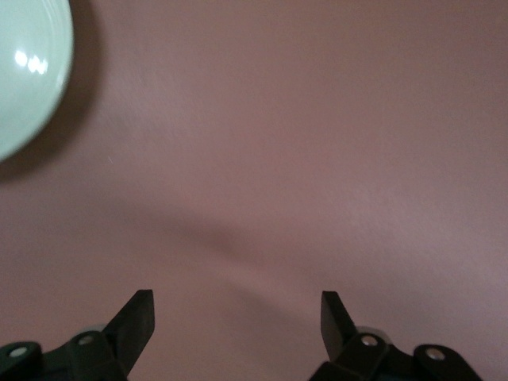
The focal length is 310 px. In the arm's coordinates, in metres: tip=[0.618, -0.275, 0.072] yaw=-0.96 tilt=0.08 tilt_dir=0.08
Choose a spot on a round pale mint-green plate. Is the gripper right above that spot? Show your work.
Round pale mint-green plate: pixel (36, 27)
Going straight down, the gripper lands at: (239, 271)
Offset right in the image ≈ -0.145 m
Offset up in the image ≈ 0.187 m
Image right, in the arm's axes = (cos(yaw), sin(yaw)) = (cos(-0.96), sin(-0.96)) = (0.574, -0.819)
Image up, in the arm's axes = (-sin(yaw), cos(yaw)) = (0.819, 0.574)
Move = offset right × image right + offset up × image up = -0.145 × (0.574, -0.819) + 0.187 × (0.819, 0.574) = (0.070, 0.226) m
Goal = tip + move = (0.618, -0.275) + (0.070, 0.226) = (0.688, -0.049) m
Length of the move = √(0.070² + 0.226²) = 0.237 m
Lined up (within 0.02 m)? 0.237 ≥ 0.02, so no
